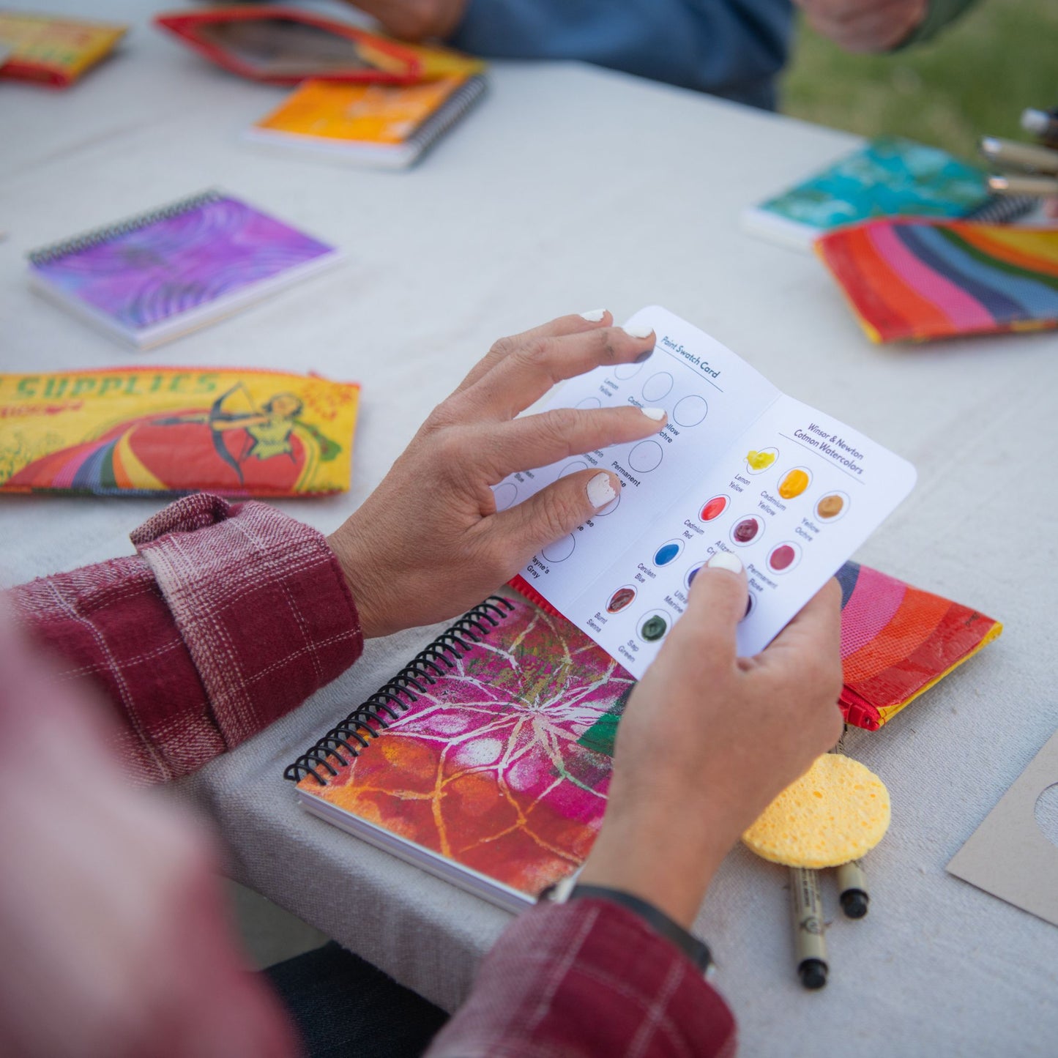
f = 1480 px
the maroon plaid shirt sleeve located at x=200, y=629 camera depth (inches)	19.4
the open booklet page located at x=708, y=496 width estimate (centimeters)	12.6
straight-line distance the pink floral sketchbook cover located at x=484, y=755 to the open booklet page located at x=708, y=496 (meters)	0.116
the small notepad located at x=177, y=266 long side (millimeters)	159
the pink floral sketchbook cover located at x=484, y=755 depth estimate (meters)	0.492
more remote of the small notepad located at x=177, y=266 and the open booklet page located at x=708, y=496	small notepad
